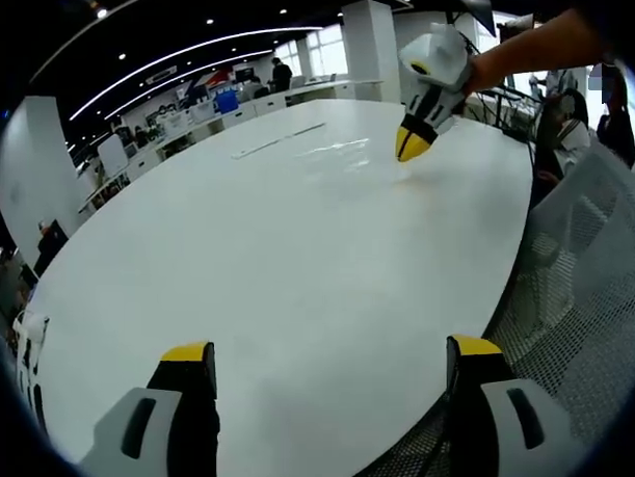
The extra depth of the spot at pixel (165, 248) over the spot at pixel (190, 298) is 0.08 meters.
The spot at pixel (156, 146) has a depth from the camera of 1.76 meters.
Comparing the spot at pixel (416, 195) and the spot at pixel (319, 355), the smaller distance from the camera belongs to the spot at pixel (319, 355).
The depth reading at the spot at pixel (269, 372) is 0.14 meters.
